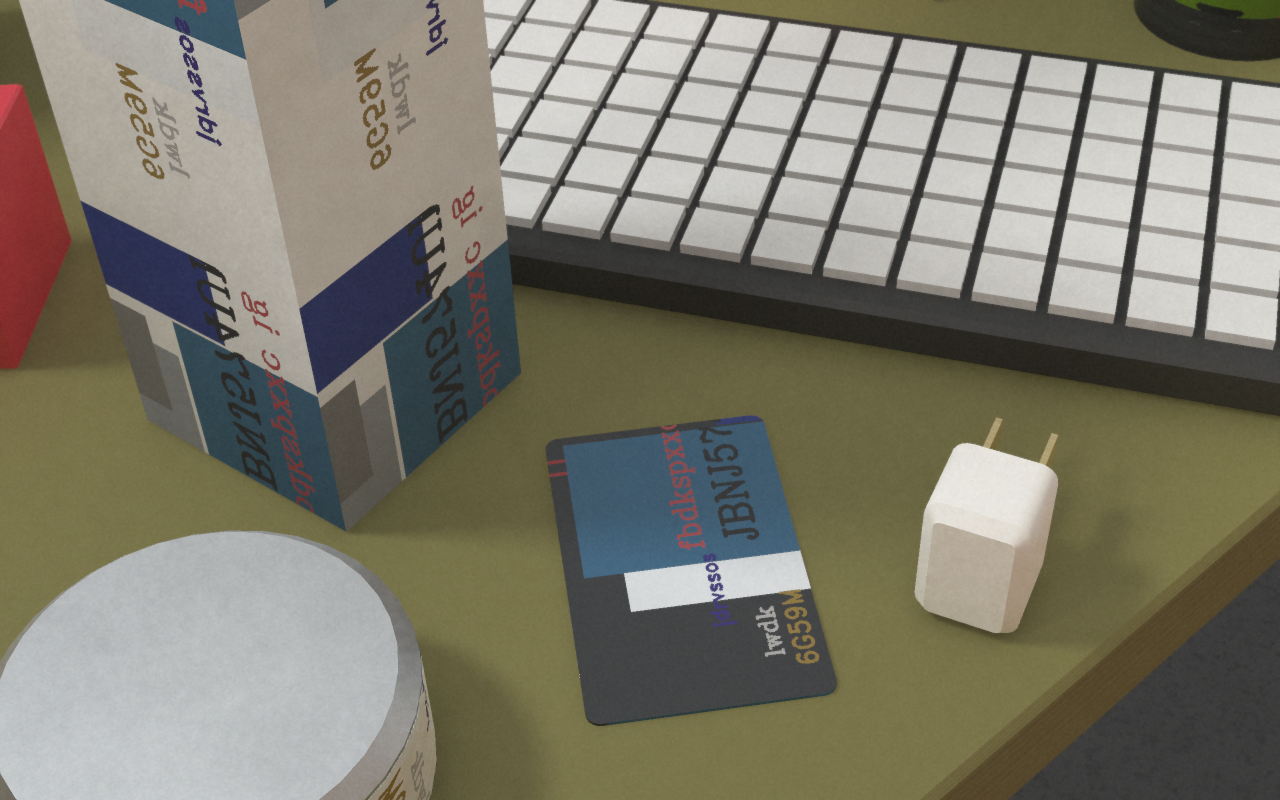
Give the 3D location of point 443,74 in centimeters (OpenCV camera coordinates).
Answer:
(-4.2, -6.9, 37.6)

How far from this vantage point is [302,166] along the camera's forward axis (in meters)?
0.350

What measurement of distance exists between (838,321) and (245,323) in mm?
152

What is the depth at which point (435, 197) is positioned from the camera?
0.391 meters

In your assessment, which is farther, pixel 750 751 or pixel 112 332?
pixel 112 332

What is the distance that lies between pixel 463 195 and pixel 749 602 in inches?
4.38

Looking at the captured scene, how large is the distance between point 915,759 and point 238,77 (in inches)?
7.49

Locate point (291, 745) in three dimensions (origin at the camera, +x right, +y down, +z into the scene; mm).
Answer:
(-64, 64, 329)

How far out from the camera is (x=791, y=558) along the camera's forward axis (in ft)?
1.325

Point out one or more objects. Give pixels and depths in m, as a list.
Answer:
- card (683, 572): 0.402 m
- keyboard (897, 191): 0.478 m

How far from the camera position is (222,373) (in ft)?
1.326

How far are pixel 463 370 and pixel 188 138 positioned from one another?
0.099m

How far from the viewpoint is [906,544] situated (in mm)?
407

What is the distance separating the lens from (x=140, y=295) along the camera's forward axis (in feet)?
1.331

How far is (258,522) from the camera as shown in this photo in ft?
1.371

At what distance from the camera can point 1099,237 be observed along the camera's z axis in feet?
1.506

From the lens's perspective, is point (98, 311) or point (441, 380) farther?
point (98, 311)

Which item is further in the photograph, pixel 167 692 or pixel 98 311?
pixel 98 311
